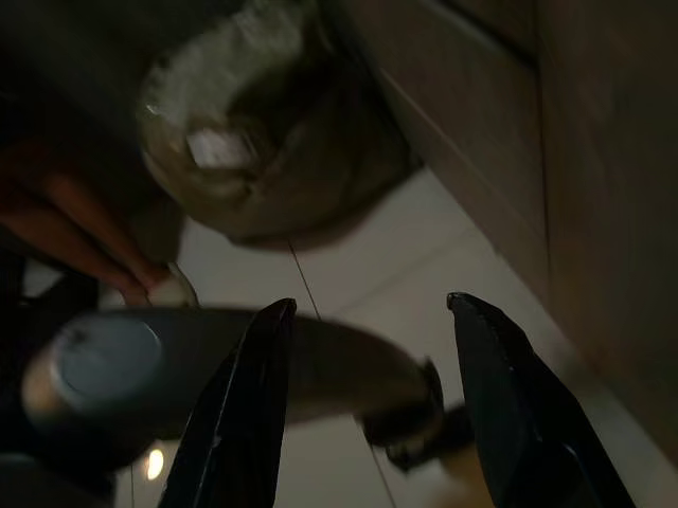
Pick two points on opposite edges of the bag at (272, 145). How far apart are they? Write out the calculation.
True size ≈ 45.9 cm
Edge pixels: (198, 37), (324, 222)
Size in pixels = √((324 − 198)² + (222 − 37)²) = 224 px
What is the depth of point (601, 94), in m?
0.252
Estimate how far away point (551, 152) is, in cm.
35.5
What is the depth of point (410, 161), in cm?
99.2
